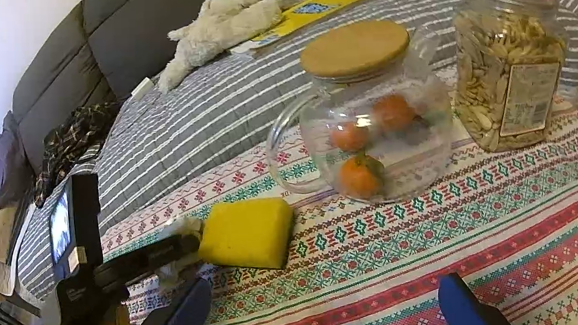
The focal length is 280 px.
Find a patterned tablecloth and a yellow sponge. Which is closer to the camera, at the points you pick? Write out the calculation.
Patterned tablecloth: at (423, 310), depth ~ 18.6 cm
Yellow sponge: at (248, 234), depth ~ 24.0 cm
Compare the depths: 18.6 < 24.0
Closer to the camera: patterned tablecloth
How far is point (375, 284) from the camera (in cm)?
21.0
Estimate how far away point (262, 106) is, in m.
0.339
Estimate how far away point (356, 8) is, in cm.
38.2
